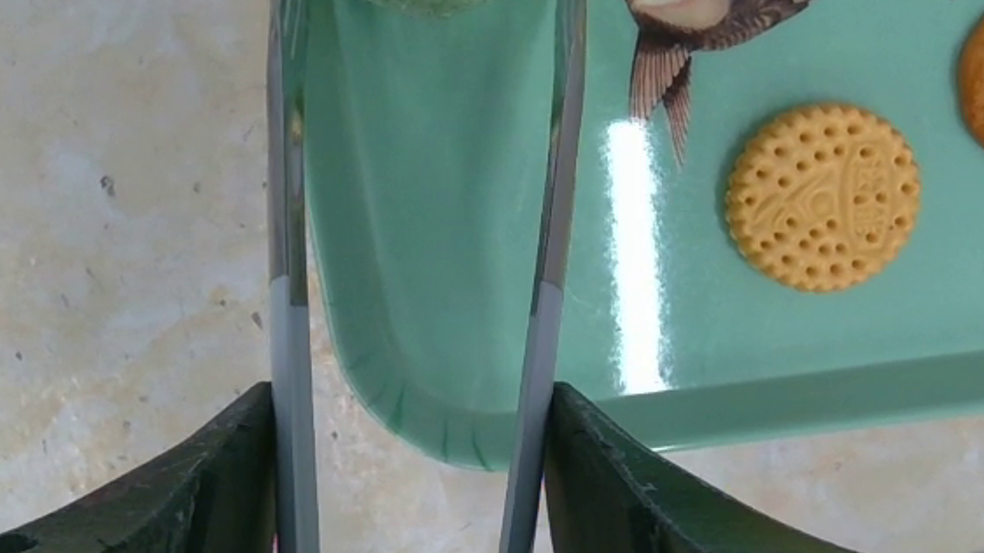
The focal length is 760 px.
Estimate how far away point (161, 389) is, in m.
0.225
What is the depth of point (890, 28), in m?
0.195
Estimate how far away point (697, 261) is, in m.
0.209
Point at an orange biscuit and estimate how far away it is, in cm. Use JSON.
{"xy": [825, 179], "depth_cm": 19.2}
